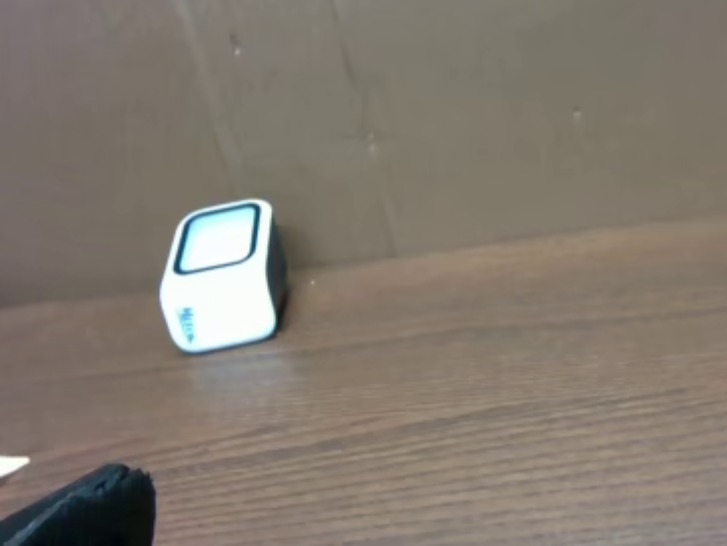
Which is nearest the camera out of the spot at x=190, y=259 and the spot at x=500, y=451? The spot at x=500, y=451.
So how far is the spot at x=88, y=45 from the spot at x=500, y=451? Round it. ~21 in.
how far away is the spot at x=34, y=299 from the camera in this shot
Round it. ~32 in.
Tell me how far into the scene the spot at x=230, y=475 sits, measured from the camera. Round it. ~16 in.
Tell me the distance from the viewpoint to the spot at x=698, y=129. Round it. ~21 in.
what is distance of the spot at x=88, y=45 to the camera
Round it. ~25 in.
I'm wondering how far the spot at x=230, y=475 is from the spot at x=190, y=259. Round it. ~9 in.
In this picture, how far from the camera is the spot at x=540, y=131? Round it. ~23 in.
